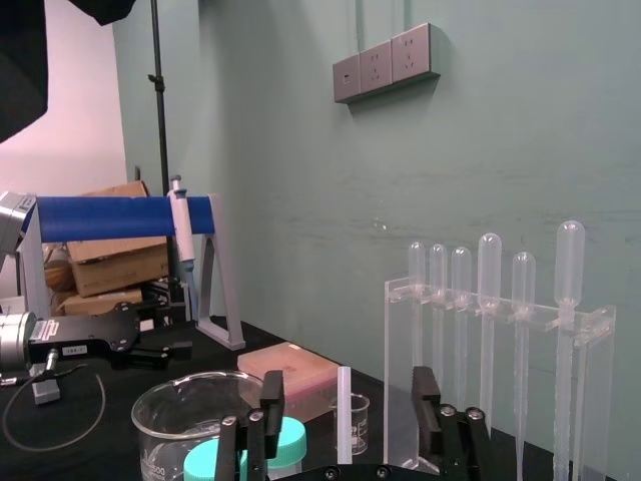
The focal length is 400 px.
camera-nearest of point x=86, y=70 and point x=156, y=227 = Point x=156, y=227
point x=64, y=451 z-depth = 0.41 metres
point x=251, y=177 depth estimate = 1.29 metres
greater camera distance (point x=23, y=179, point x=446, y=353) = Point x=23, y=179
depth at point x=9, y=158 = 2.07 metres
Distance (point x=23, y=179, point x=9, y=158) = 0.12 metres
